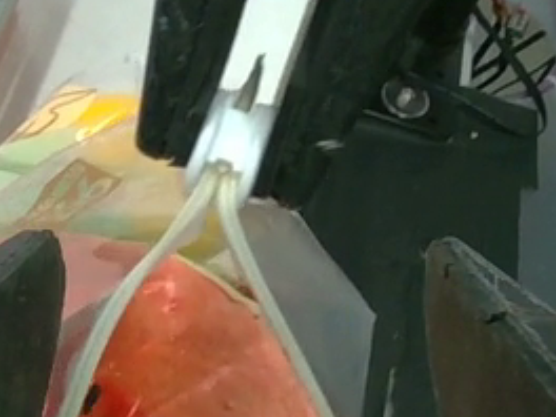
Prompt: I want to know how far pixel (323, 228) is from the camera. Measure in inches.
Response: Maybe 20 in.

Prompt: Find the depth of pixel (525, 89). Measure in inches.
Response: Estimated at 24 in.

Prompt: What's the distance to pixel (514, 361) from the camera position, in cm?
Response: Maybe 10 cm.

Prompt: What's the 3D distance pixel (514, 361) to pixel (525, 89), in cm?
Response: It's about 53 cm.

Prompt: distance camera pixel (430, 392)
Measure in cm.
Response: The depth is 47 cm.

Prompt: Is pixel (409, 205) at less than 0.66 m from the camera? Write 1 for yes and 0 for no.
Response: 1

